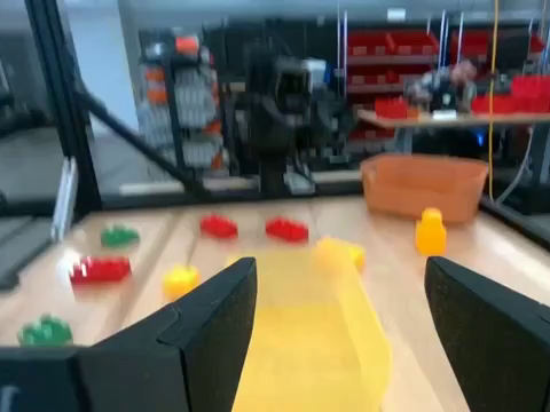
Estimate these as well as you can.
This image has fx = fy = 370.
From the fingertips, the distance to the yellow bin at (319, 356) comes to 9.7 inches.
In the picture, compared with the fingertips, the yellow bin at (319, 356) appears lower.
